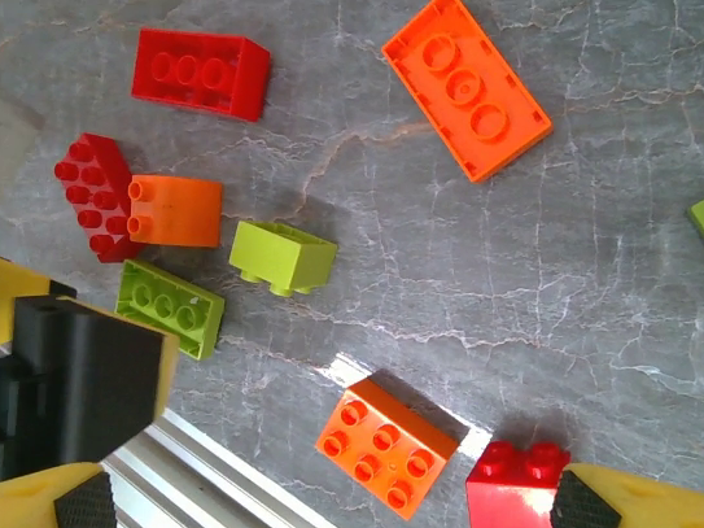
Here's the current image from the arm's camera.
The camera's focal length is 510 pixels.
Could you tell me whether the orange brick located at 379,443 would fit into a gap 0.1m wide? Yes.
What's the camera's distance to the orange brick located at 379,443? Approx. 0.198m.
